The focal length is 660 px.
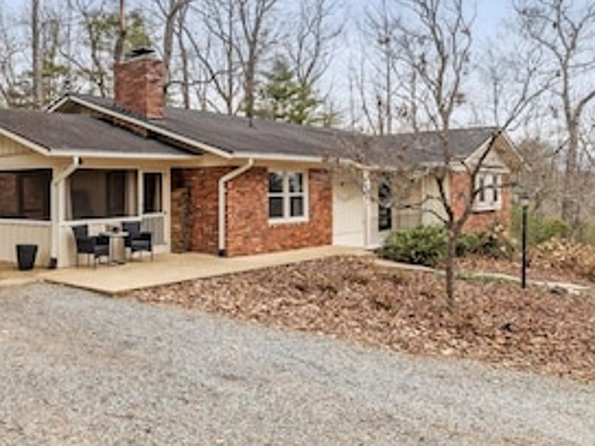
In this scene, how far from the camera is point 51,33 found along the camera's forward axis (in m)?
23.4

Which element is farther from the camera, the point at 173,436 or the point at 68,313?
the point at 68,313

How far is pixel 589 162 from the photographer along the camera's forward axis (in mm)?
21927

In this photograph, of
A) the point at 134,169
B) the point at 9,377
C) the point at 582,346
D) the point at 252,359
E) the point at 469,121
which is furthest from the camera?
the point at 469,121

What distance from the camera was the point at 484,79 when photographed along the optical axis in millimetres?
17605

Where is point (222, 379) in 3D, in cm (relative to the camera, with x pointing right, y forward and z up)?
(-64, 542, -126)

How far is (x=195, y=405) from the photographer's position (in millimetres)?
4708

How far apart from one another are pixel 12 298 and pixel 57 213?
8.57 feet

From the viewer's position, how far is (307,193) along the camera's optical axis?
48.1 ft

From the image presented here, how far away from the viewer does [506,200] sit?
1966 centimetres

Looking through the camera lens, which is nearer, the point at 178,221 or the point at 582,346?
the point at 582,346

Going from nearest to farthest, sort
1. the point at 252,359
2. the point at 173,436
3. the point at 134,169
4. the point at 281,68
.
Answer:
the point at 173,436 → the point at 252,359 → the point at 134,169 → the point at 281,68

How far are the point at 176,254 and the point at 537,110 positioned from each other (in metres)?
6.96

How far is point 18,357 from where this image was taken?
18.6 feet

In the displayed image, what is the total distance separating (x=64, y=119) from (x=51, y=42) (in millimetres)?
12641

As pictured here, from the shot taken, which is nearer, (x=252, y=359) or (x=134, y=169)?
(x=252, y=359)

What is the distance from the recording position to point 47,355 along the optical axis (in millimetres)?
5802

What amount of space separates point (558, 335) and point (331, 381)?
3.61m

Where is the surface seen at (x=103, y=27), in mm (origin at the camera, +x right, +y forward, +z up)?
(-7137, 23165, 7187)

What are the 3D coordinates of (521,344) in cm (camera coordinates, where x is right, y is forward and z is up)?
(235, 750, -128)

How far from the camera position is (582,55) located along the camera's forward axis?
2420cm

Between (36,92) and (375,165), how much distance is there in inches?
517

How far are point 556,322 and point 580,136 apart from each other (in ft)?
46.4
